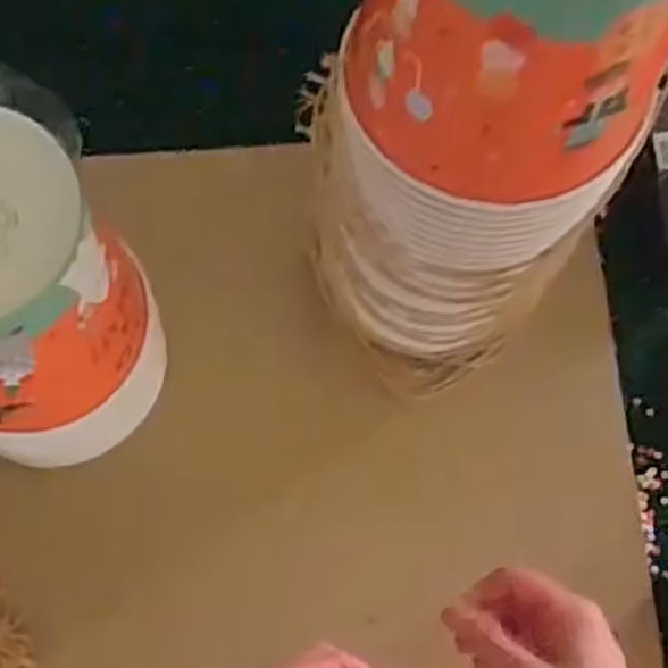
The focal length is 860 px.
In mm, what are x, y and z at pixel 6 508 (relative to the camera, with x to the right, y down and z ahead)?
(-241, 129, 599)

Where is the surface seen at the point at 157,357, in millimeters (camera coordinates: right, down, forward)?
(-133, 20, 635)

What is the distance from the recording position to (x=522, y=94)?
1.343 feet

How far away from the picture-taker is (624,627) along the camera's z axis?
0.60 metres

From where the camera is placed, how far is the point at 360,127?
0.49m

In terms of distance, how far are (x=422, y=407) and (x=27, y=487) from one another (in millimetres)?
299

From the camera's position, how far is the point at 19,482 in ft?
2.01

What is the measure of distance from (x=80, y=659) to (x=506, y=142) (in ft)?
1.38

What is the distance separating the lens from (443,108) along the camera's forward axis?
43.0cm

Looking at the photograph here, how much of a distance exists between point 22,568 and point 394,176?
0.37 meters

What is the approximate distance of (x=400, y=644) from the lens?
0.58m

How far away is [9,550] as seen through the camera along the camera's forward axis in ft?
1.92

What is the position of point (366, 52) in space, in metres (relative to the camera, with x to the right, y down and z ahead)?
(0.013, -0.134, 0.458)

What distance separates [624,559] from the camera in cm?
61.8

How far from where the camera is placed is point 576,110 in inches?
16.61

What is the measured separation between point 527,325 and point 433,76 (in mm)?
269
